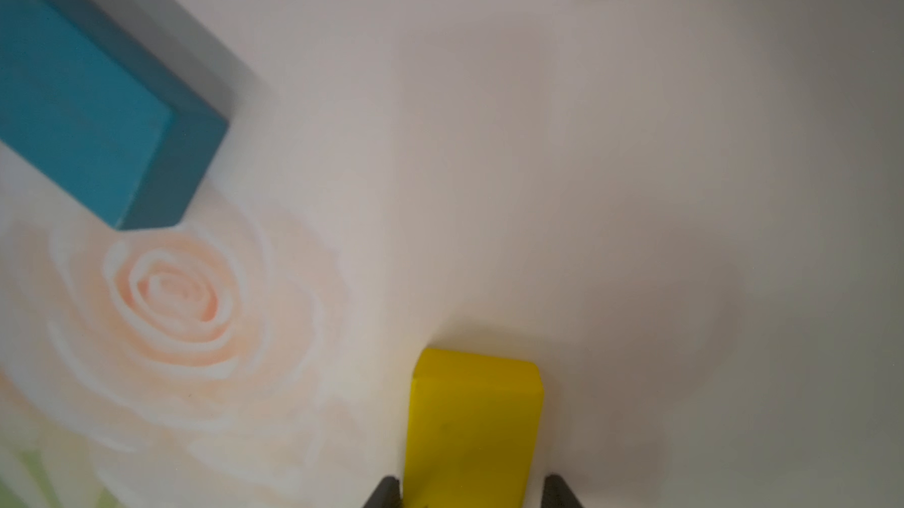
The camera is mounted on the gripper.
- For pointing straight at the yellow block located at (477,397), is the needed shift up or down in the camera frame? Tell me briefly.
- The answer is up.
